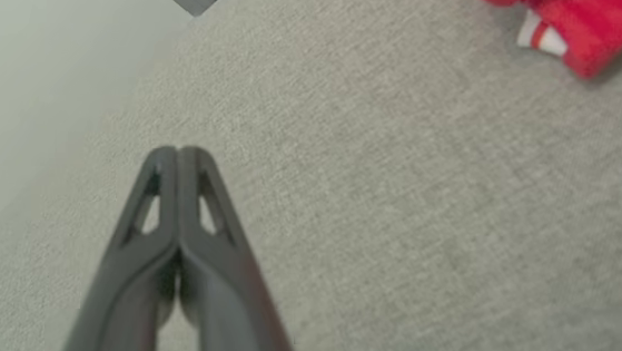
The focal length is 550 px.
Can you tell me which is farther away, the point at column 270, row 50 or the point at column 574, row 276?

the point at column 270, row 50

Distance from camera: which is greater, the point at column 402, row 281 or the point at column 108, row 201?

the point at column 108, row 201

